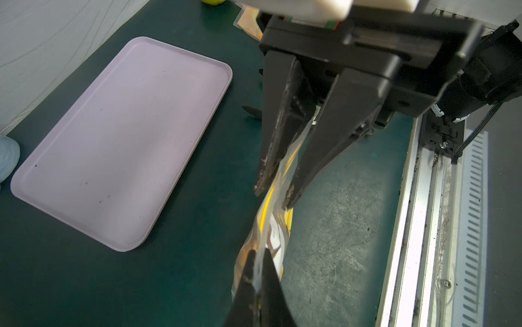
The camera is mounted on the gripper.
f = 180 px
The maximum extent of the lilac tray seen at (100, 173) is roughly thirty-nine centimetres.
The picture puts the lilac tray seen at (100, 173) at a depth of thirty-three centimetres.
